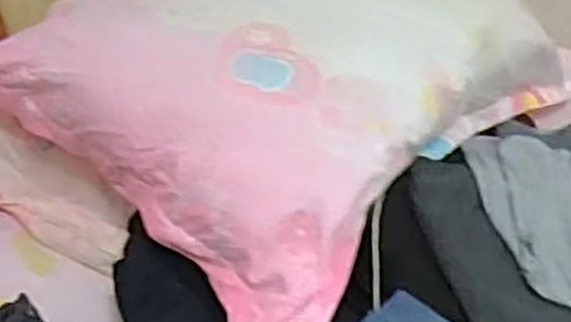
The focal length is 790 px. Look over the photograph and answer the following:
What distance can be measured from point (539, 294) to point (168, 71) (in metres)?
0.389

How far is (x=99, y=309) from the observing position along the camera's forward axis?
856mm

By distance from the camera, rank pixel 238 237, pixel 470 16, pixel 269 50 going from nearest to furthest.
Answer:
pixel 238 237 → pixel 269 50 → pixel 470 16

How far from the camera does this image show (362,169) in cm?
70.5

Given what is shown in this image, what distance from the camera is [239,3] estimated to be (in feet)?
2.666

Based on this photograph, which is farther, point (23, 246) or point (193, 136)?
point (23, 246)

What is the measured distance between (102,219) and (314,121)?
30.3cm

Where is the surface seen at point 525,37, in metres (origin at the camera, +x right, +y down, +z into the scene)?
(0.289, -0.149, 0.959)

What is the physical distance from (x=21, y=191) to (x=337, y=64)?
41.4 cm

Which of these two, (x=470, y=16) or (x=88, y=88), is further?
(x=470, y=16)

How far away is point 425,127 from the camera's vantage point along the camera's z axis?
0.794 meters

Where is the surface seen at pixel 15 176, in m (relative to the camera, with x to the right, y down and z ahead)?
(-0.314, 0.018, 0.911)

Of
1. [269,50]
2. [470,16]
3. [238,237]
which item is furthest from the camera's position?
[470,16]

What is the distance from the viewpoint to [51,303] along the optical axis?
0.884m

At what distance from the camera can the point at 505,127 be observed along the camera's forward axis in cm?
89.9

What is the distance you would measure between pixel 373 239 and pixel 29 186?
0.427 metres

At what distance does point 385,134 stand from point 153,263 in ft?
0.833

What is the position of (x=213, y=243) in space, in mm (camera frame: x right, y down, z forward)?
(-65, 74, 708)

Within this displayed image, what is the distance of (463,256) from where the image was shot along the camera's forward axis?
2.309ft

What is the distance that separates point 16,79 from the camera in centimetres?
78.0

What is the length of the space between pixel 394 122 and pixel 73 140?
315 millimetres

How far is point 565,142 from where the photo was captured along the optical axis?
0.857 meters
